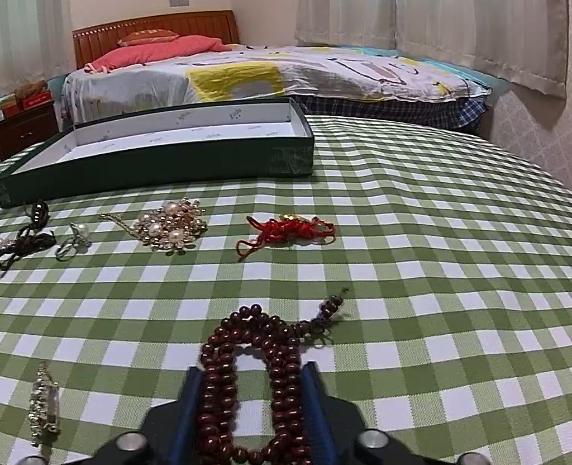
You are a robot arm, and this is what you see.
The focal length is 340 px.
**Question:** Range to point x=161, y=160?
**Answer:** 10.9 inches

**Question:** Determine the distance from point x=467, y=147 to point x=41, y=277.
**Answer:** 20.4 inches

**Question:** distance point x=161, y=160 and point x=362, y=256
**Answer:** 7.3 inches

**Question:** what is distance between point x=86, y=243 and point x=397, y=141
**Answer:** 14.9 inches

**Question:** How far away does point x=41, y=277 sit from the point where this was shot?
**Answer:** 7.1 inches

